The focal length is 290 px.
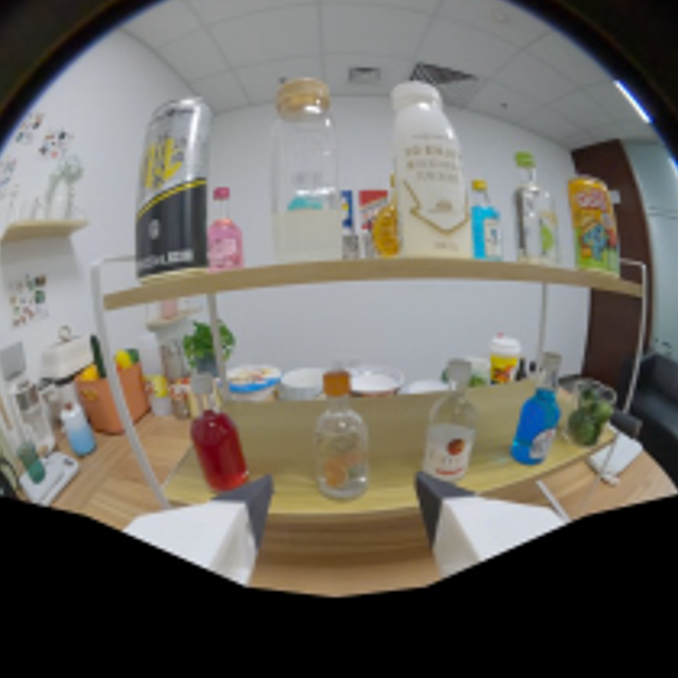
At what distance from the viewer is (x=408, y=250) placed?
0.174 metres

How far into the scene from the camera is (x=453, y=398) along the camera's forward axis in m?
0.191

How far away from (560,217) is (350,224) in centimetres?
205.9

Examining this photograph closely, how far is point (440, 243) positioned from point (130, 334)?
1.327 metres

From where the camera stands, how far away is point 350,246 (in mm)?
1906

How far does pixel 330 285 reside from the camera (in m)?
1.969

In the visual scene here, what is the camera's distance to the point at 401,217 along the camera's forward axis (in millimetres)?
173

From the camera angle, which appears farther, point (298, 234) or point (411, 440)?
point (411, 440)

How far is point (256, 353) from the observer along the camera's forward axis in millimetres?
2076

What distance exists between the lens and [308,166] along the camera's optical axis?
145 mm

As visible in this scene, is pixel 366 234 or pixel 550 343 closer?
pixel 366 234

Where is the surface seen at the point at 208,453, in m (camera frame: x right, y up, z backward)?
(-0.098, -0.086, -0.182)

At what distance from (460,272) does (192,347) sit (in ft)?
4.592

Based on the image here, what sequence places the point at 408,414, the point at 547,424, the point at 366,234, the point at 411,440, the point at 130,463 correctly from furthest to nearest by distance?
the point at 366,234, the point at 130,463, the point at 408,414, the point at 411,440, the point at 547,424

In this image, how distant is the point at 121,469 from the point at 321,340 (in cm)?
172.2

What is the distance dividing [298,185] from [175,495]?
254 millimetres

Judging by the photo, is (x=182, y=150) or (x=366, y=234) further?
(x=366, y=234)

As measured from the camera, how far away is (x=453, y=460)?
18.7cm

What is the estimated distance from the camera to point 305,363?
82.73 inches

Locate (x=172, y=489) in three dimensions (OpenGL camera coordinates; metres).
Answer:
(-0.146, -0.132, -0.189)

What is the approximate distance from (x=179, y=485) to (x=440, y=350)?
6.966 feet

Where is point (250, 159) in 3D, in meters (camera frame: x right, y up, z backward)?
(-0.658, 1.347, -1.723)

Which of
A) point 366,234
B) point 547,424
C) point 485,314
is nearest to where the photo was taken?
point 547,424
